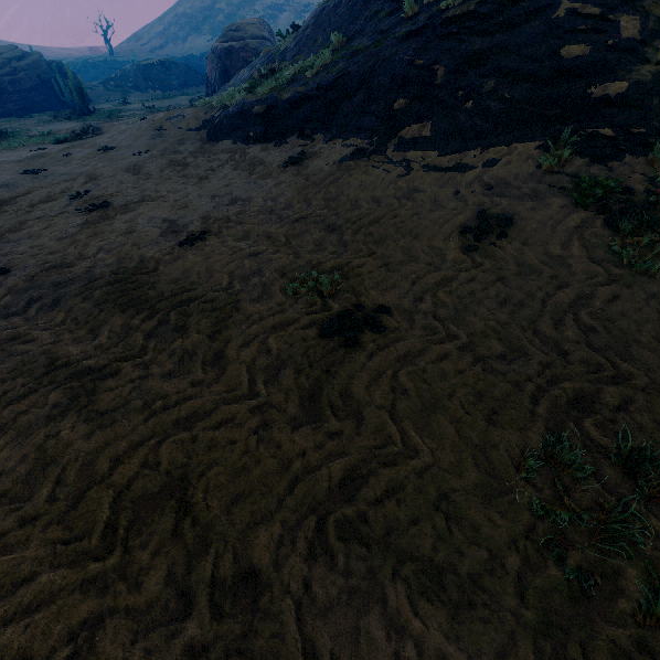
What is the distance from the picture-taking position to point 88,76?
2443 inches

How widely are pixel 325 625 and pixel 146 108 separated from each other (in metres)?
33.9

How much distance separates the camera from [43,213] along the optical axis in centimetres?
786

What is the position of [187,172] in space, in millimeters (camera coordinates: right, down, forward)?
(-3890, -4279, 9734)

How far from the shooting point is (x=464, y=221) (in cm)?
509

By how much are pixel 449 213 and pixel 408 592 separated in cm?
489

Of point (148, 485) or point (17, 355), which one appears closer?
point (148, 485)

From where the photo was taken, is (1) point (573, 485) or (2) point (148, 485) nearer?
(1) point (573, 485)

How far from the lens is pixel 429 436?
2.60 m

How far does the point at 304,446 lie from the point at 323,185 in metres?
5.87

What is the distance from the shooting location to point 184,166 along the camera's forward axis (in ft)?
33.9

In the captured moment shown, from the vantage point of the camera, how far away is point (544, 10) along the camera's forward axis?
6743mm

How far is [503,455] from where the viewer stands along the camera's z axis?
7.90 feet

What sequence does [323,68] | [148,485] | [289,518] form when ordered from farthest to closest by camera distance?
[323,68]
[148,485]
[289,518]

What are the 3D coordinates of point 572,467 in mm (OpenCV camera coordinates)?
(1571, 892, 2257)

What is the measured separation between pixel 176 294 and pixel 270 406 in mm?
2459

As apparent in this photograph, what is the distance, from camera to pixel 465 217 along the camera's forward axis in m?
5.12

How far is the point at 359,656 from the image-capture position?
5.37 ft

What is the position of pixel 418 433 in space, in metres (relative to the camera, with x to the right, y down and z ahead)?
(0.67, 0.78, 2.64)

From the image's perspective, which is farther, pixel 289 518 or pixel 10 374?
pixel 10 374

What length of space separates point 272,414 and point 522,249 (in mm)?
3650

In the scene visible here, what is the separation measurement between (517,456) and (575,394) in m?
0.85

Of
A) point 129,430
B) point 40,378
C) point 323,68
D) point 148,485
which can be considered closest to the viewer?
point 148,485
